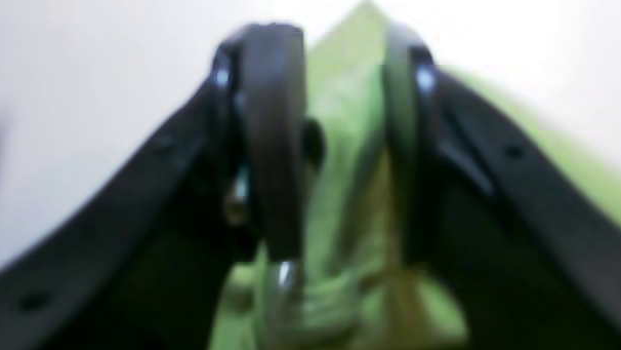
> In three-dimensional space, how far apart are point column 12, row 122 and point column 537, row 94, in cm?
Around 20.2 centimetres.
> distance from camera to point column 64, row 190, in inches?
Around 8.6 inches.
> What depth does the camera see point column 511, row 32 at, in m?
Around 0.203 metres.
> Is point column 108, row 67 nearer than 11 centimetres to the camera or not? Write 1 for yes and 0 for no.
0
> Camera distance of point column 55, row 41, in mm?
Around 231 millimetres.
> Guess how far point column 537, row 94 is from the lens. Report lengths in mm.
Around 197 millimetres.
